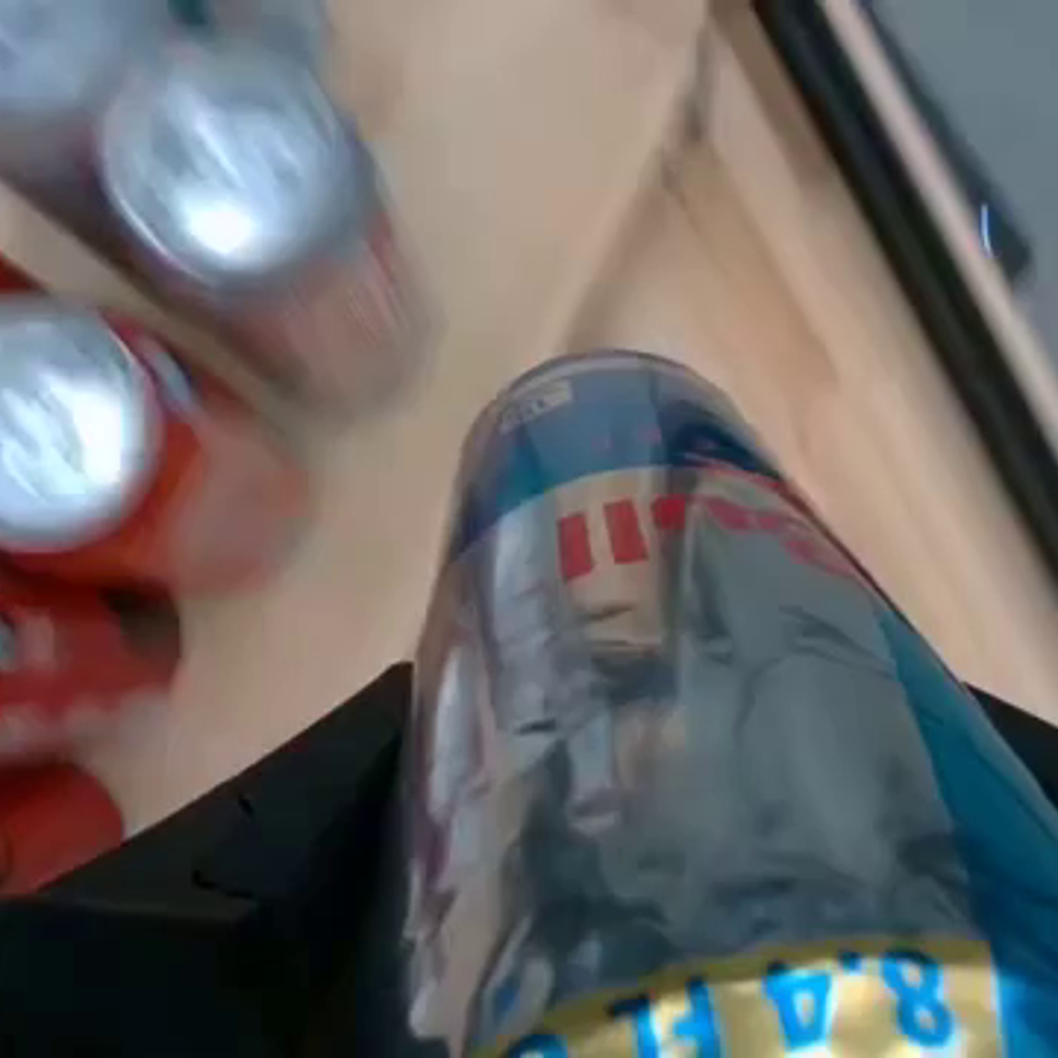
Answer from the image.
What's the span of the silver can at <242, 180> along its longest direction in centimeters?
around 11 cm
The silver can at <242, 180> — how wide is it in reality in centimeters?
around 6 cm
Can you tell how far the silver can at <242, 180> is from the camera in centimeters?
around 22 cm
